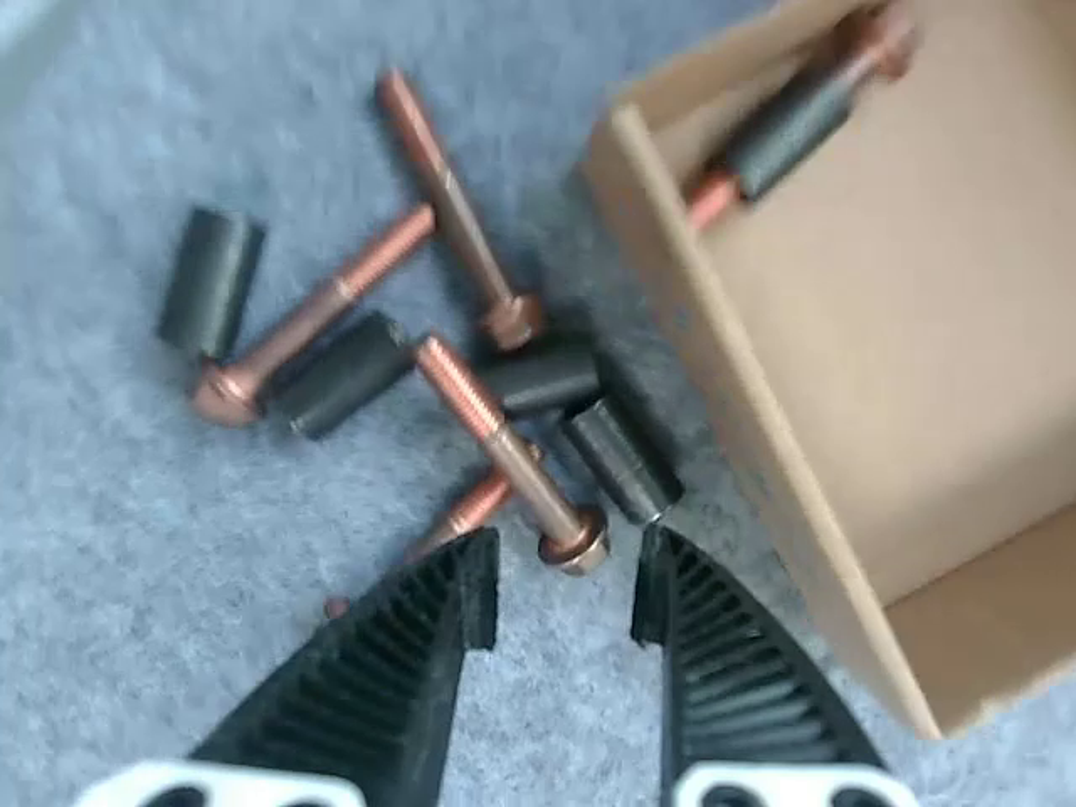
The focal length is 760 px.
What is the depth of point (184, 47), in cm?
18.8
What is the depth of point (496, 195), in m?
0.20
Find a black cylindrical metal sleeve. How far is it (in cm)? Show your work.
Position in the image: (219, 256)
Edges: (190, 355), (230, 214)
Size in the image = √((230 − 190)² + (355 − 214)²) = 147 px
Real size ≈ 3.5 cm
Distance from the camera = focal length × real size / size in the image = 760 × 3.5 / 147 = 18.1 cm
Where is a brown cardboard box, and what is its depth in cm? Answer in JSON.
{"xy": [871, 327], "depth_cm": 20.7}
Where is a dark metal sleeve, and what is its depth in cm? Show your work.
Position in the image: (363, 360)
Edges: (287, 419), (403, 332)
Size in the image = √((403 − 287)² + (419 − 332)²) = 145 px
Real size ≈ 3.5 cm
Distance from the camera = focal length × real size / size in the image = 760 × 3.5 / 145 = 18.3 cm
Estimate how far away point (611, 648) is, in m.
0.21
